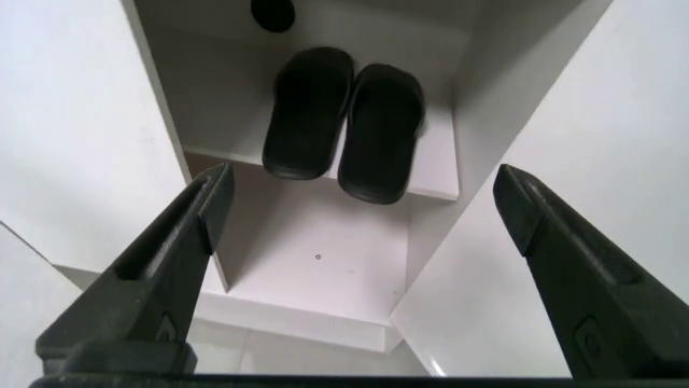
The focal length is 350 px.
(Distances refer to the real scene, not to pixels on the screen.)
The distance separating the spot at (598, 91) and the spot at (385, 349) is roughly forty-five centimetres.
Between the spot at (607, 38) and the spot at (280, 282), the one closer to the camera is the spot at (607, 38).
The camera's distance to the spot at (247, 120) comes out to thirty-eight centimetres.
The distance from the camera to the spot at (598, 91) is nineteen centimetres.
From the viewpoint of this photo, the spot at (616, 36) is seventeen centimetres away.
